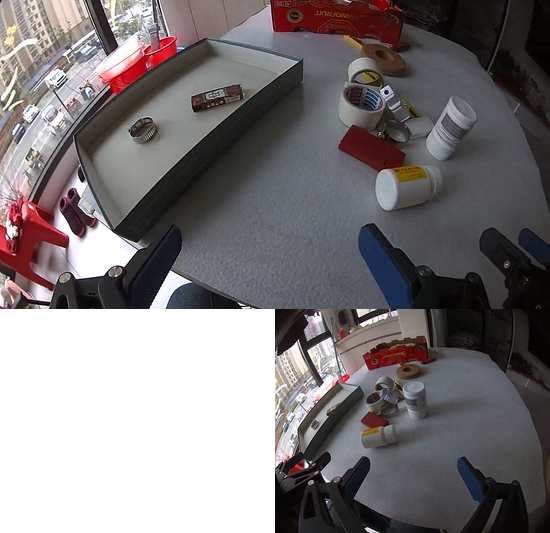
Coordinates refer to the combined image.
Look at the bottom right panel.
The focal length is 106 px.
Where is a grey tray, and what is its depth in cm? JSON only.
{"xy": [326, 426], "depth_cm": 22.3}
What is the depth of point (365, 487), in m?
0.149
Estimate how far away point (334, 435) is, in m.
0.228
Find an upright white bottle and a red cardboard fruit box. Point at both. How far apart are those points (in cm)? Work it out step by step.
Upright white bottle: pixel (416, 400), depth ≈ 17.3 cm
Red cardboard fruit box: pixel (395, 355), depth ≈ 37.7 cm
Offset in the image plane ≈ 27.4 cm
Depth offset = 37.7 − 17.3 = 20.4 cm
Total distance = √(offset in the image plane² + depth offset²) = √(27.4² + 20.4²) = 34.2 cm
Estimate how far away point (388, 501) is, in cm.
13.3
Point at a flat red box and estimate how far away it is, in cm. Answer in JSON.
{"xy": [374, 420], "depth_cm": 22.1}
